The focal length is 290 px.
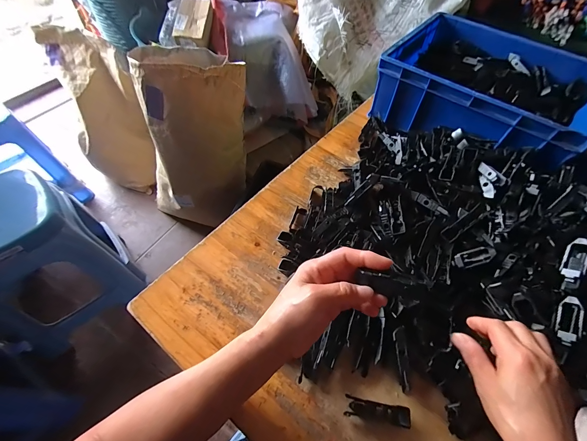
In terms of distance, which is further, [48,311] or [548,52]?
[48,311]

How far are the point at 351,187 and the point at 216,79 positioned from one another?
0.676 m

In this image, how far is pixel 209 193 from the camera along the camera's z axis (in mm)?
1091

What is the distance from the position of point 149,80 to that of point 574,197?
0.977 meters

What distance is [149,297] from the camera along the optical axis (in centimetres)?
36.9

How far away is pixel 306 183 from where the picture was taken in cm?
49.5

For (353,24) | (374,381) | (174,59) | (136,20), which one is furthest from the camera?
(353,24)

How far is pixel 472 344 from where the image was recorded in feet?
0.957

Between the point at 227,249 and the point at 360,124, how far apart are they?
0.372m

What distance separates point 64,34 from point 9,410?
53.96 inches

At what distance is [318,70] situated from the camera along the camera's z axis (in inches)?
52.34

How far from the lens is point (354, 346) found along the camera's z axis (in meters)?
0.336

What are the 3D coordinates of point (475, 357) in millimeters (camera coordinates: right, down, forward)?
(178, 134, 281)

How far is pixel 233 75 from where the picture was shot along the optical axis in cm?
94.6

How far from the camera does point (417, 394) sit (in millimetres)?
325

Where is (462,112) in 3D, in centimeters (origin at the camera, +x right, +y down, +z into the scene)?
(31.6, -20.2, 53.8)

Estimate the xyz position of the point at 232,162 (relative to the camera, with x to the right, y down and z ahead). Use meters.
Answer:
(-0.231, -0.220, 1.087)

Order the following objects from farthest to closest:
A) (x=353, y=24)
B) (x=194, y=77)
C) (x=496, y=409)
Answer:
1. (x=353, y=24)
2. (x=194, y=77)
3. (x=496, y=409)

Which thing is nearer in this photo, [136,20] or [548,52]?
[548,52]

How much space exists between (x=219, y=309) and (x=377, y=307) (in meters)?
0.201

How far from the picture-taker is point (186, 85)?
2.751 feet

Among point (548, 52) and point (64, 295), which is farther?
point (64, 295)

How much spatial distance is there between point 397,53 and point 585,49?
159.0 cm
